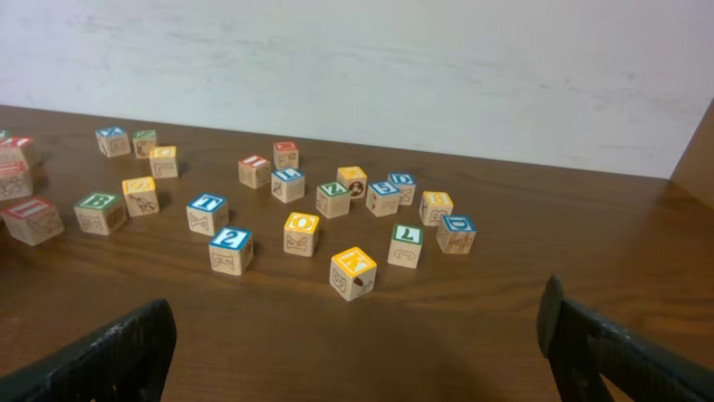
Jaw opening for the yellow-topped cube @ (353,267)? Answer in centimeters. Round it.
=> 4
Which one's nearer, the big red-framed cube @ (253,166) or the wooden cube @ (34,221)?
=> wooden cube
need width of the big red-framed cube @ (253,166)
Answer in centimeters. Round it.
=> 4
